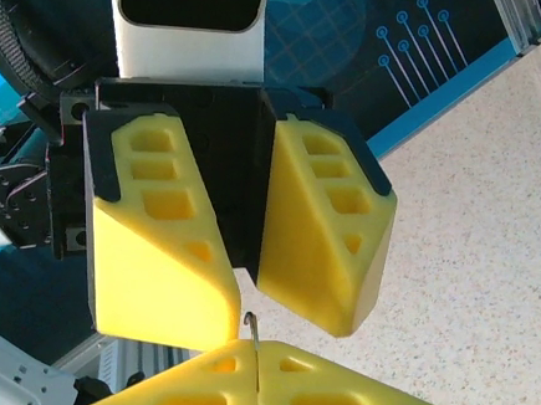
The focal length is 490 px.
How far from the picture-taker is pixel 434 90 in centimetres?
79.3

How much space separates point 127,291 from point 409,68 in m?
0.744

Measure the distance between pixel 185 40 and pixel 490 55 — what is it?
75.1cm

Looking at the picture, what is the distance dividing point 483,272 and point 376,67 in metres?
0.381

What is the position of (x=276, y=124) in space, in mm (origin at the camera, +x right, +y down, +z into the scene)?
(2, -23, 144)

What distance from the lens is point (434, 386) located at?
44.8 centimetres

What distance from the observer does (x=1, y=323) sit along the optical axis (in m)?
0.803

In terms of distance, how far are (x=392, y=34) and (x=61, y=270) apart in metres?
0.643

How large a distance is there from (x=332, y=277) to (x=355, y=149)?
4.5 centimetres

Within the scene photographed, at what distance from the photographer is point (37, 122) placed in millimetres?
233

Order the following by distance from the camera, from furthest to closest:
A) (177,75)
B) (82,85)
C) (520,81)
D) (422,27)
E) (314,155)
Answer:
(422,27), (520,81), (82,85), (177,75), (314,155)

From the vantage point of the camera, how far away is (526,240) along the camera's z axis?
497mm

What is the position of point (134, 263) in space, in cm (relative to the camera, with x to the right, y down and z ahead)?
(-2.8, 1.3, 10.1)

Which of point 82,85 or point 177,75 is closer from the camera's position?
point 177,75

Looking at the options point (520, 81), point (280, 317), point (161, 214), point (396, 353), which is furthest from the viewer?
point (520, 81)

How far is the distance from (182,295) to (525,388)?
402mm

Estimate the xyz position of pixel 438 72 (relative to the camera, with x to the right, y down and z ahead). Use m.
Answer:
(0.268, -0.208, 0.780)

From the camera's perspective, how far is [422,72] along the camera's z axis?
774mm

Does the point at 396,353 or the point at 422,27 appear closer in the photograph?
the point at 396,353

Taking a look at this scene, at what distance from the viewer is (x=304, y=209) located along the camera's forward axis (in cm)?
12.6

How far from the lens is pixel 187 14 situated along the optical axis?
0.145 metres

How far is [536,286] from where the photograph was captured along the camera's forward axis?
45.8 centimetres

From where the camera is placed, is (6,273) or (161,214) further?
(6,273)
